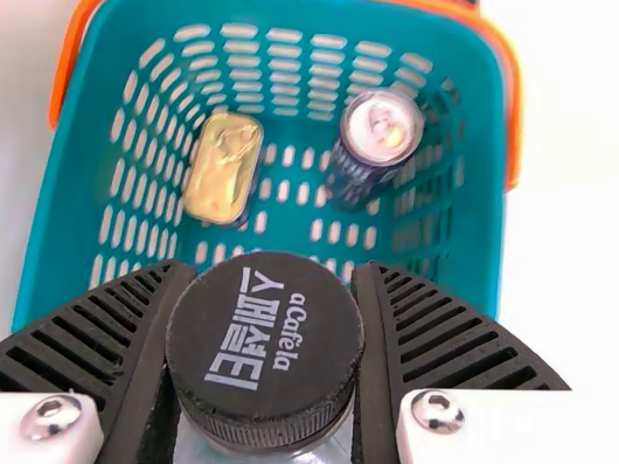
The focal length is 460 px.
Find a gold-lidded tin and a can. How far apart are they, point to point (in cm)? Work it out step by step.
Gold-lidded tin: at (222, 174), depth ≈ 41.0 cm
Can: at (381, 129), depth ≈ 31.3 cm
Offset in the image plane ≈ 12.8 cm
Depth offset = 41.0 - 31.3 = 9.7 cm
Distance = sqrt(offset in the image plane^2 + depth offset^2) = sqrt(12.8^2 + 9.7^2) = 16.1 cm
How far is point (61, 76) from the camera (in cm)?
25.8
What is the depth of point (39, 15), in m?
0.427
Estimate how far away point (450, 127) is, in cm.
32.1
